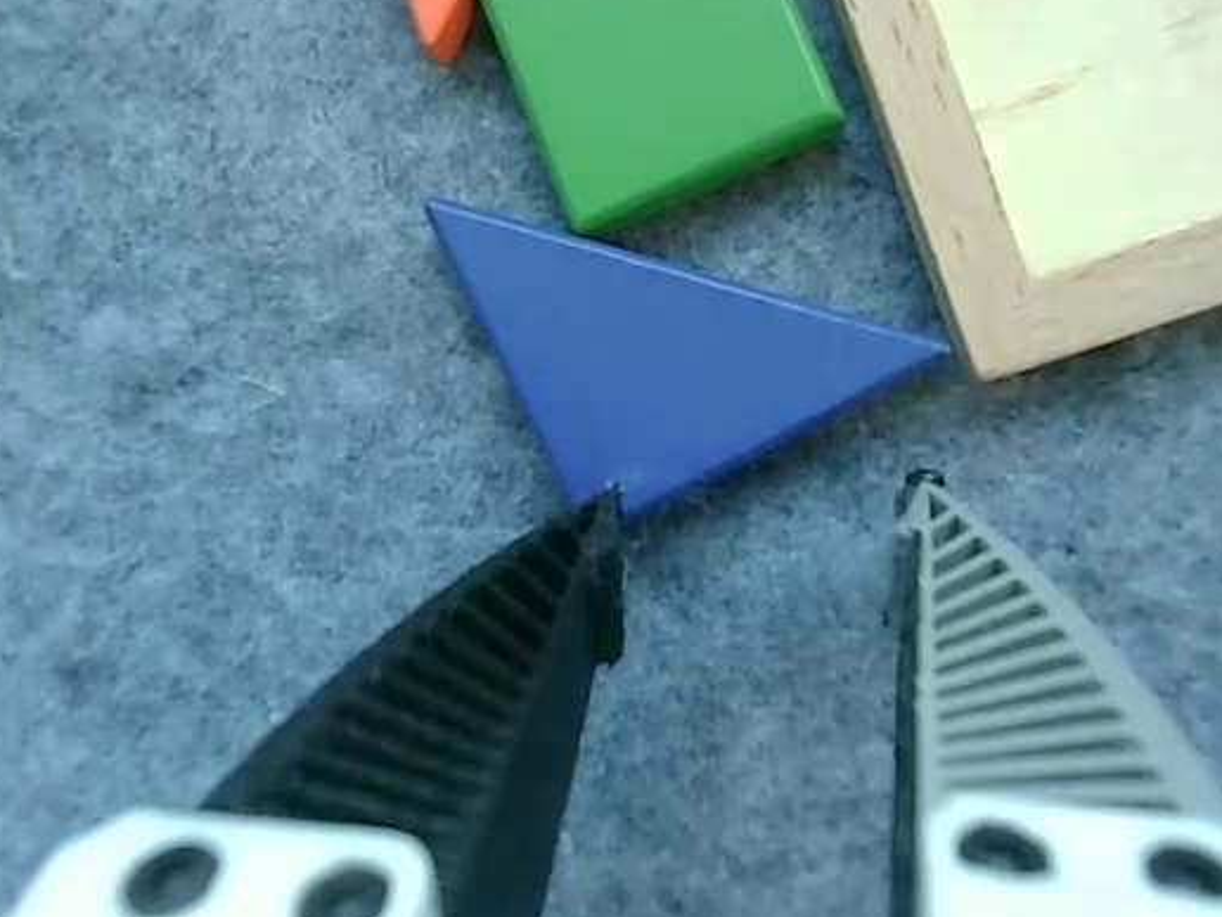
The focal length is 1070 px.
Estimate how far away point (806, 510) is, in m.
0.130
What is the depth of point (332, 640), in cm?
13.5
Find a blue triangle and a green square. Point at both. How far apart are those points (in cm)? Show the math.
Blue triangle: pixel (657, 375), depth ≈ 12.4 cm
Green square: pixel (652, 31), depth ≈ 12.7 cm
Difference in the image plane ≈ 4.1 cm
Depth difference = 12.7 − 12.4 = 0.3 cm
Straight-line distance = √(difference in the image plane² + depth difference²) = √(4.1² + 0.3²) = 4.1 cm
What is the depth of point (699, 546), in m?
0.131
